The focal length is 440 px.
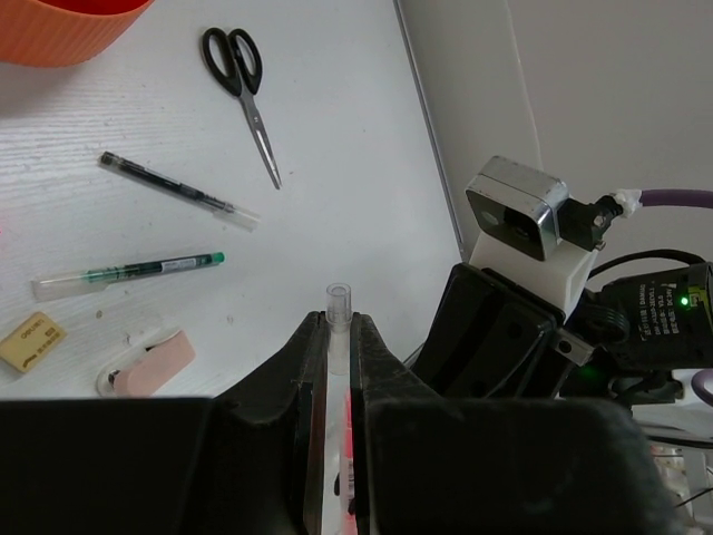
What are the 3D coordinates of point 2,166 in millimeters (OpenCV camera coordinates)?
(-225, -68, 272)

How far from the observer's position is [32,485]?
3.1cm

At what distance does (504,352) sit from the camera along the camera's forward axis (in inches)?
7.95

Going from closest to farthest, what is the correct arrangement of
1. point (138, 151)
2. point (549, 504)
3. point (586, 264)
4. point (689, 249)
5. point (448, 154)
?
point (549, 504) < point (586, 264) < point (138, 151) < point (689, 249) < point (448, 154)

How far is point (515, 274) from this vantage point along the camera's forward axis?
0.723 feet

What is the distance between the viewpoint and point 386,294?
1.888ft

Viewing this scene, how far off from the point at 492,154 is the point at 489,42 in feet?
0.565

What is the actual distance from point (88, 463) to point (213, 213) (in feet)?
1.244

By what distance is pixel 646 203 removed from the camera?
0.613ft

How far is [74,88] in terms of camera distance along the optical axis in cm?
30.9

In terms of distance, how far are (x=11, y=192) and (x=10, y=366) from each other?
109mm

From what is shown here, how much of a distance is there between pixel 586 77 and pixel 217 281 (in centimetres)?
59.2

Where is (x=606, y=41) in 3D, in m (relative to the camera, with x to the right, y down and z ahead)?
(0.343, -0.322, 0.599)

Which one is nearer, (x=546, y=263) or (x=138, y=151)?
(x=546, y=263)

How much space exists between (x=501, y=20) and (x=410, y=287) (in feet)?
1.426

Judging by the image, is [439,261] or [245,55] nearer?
[245,55]

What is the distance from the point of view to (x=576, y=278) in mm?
207

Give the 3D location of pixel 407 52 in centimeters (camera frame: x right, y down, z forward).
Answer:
(7.6, -35.3, 69.2)

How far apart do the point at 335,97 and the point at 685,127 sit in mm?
472

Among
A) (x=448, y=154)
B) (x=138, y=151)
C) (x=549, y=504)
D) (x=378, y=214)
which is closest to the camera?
(x=549, y=504)

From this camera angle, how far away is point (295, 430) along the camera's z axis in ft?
0.200

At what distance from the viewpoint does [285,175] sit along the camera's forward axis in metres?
0.461

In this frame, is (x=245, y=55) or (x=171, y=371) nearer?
(x=171, y=371)

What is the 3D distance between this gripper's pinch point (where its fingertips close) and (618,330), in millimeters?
173

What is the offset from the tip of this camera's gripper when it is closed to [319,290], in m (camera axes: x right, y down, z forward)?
(-0.038, 0.002, 0.330)

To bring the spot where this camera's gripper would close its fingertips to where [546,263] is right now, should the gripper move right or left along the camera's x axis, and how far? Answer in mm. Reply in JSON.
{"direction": "right", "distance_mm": 96}

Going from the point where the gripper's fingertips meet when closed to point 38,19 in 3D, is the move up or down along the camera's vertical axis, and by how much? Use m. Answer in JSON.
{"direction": "up", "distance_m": 0.152}
